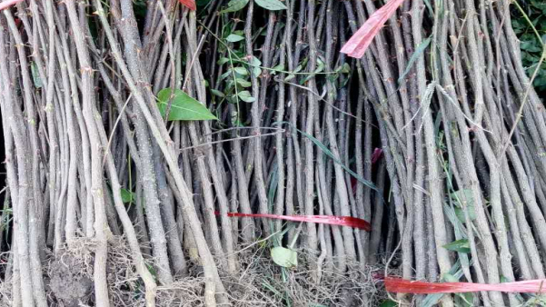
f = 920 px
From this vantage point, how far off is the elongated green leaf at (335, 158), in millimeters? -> Approximately 1131 millimeters.
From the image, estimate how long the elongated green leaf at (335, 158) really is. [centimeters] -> I'd guess 14.8 centimeters.
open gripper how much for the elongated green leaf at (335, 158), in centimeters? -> It's about 0.7 centimeters across.
